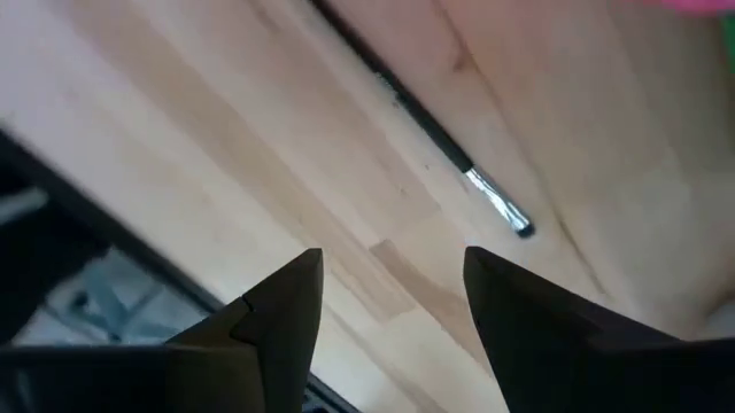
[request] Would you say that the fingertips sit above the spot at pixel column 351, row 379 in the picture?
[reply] yes
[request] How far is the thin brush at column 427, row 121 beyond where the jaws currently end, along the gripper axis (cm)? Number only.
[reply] 5.8
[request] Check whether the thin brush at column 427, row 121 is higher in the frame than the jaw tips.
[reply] yes
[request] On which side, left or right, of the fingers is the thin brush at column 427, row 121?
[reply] right
